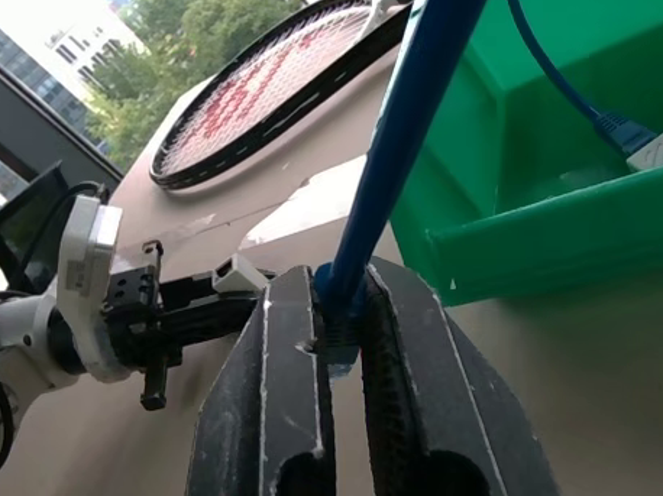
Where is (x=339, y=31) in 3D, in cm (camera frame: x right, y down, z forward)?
(0.8, -21.1, 54.8)

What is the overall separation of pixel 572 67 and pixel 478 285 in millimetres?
151

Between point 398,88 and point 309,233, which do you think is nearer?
point 398,88

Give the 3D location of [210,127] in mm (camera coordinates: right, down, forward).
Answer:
(-135, -134, 625)

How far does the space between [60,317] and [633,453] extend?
29.9 cm

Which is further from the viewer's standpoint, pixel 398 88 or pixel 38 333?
pixel 38 333

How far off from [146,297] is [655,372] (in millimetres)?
244

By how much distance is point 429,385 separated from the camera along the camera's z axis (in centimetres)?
6.8

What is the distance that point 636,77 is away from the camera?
0.872ft

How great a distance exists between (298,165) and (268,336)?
385 millimetres

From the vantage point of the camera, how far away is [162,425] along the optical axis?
330 mm

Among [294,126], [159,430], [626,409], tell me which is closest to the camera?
[626,409]

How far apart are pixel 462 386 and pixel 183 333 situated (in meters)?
0.278

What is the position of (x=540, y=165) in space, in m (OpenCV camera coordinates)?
(0.094, -0.038, 0.266)

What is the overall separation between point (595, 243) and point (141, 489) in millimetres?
254

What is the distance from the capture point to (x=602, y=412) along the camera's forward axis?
0.183 meters

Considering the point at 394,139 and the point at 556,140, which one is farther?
the point at 556,140

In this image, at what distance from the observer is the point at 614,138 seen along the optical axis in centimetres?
22.3

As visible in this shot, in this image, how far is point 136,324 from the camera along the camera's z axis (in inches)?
12.47

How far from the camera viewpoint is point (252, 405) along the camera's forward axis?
66 millimetres

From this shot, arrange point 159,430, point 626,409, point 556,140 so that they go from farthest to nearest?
point 159,430 → point 556,140 → point 626,409

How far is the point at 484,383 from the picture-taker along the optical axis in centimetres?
7.0

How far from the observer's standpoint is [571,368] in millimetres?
198
